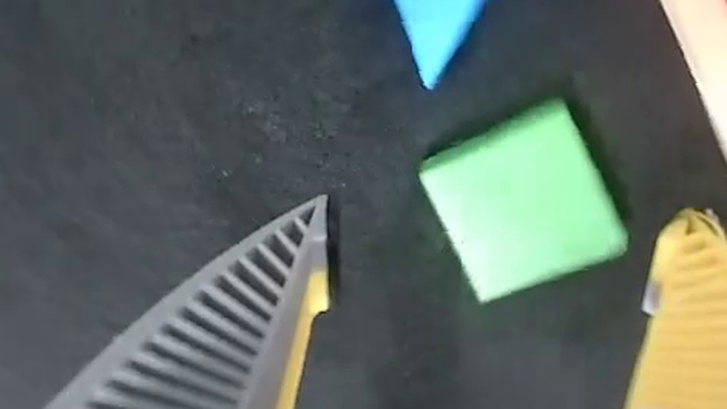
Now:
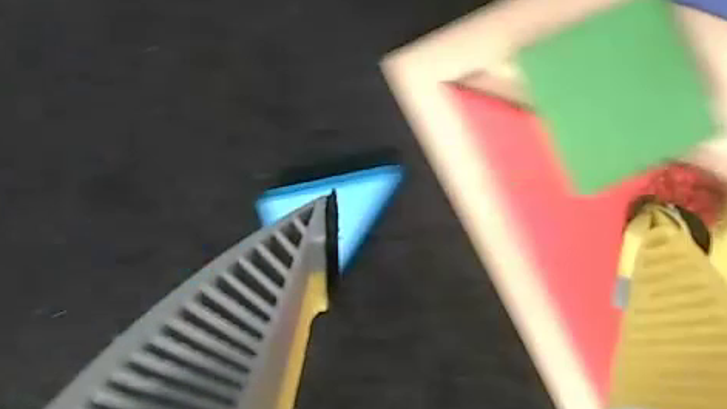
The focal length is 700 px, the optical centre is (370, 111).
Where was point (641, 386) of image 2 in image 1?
on the gripper
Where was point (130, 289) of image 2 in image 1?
[185, 81]
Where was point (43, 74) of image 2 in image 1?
out of view
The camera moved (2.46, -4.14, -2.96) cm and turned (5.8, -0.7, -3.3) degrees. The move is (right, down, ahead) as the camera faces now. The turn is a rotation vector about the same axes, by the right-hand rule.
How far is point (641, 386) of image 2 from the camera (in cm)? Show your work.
Match in image 1: it moves with the camera, so can't triangulate
Depth ≈ 8.5 cm
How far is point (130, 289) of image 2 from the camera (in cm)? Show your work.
Match in image 1: (185, 81)
Lens distortion: small
With the camera's turn undone = (185, 81) rotated by (-5.8, 0.7, 3.3) degrees = (194, 142)
Shift in y = 142 − 289 = -147 px
Pixels from centre = 142 − 111 = 31 px
Depth = (focal length × move down − pixels from centre × move ahead) / shift = (700 × (-4.14) − 31 × (-2.96)) / (-147) = (-2898 − (-91.76)) / (-147) = -2806.24 / (-147) = 19.1 cm
